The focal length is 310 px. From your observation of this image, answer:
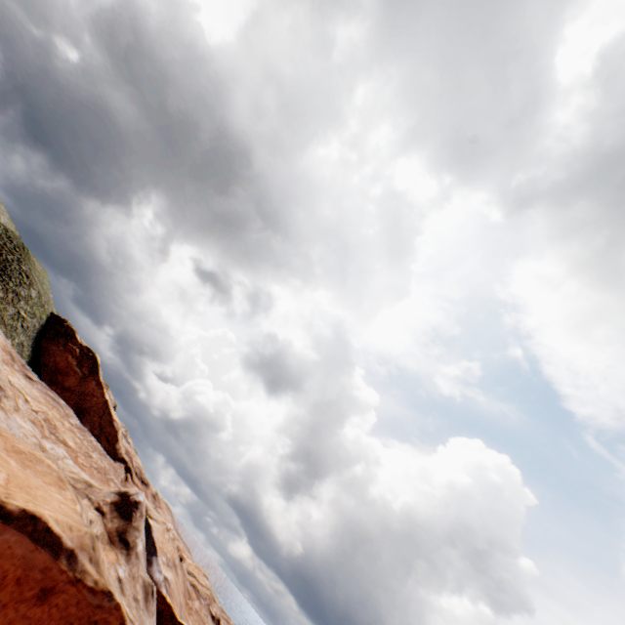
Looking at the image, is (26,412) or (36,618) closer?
(36,618)

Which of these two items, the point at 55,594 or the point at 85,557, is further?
the point at 85,557

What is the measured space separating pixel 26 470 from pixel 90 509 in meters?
13.0

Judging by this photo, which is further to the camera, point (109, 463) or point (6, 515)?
point (109, 463)

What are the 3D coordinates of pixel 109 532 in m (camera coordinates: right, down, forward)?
(-13.72, 14.91, 21.16)

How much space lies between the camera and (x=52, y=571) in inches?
330

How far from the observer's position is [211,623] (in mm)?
34438

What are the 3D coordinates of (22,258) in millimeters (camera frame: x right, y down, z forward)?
(-42390, -7935, 45750)

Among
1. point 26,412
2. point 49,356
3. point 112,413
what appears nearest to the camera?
point 26,412

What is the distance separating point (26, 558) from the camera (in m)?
7.99

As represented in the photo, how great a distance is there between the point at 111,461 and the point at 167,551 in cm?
1076

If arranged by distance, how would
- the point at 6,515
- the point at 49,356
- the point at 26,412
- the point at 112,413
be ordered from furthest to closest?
1. the point at 112,413
2. the point at 49,356
3. the point at 26,412
4. the point at 6,515

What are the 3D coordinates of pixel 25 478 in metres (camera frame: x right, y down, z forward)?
(-9.57, 5.52, 10.43)

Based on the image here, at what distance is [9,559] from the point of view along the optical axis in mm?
7727

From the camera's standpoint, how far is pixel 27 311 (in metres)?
43.3

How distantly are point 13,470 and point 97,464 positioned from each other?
2442cm

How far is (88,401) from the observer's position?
46.5m

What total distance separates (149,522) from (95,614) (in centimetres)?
2618

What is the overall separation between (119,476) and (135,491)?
9599 mm

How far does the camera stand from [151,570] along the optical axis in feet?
89.0

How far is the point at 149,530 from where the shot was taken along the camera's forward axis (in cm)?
3005

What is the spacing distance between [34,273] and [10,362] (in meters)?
25.5

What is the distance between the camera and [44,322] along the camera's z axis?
156 feet
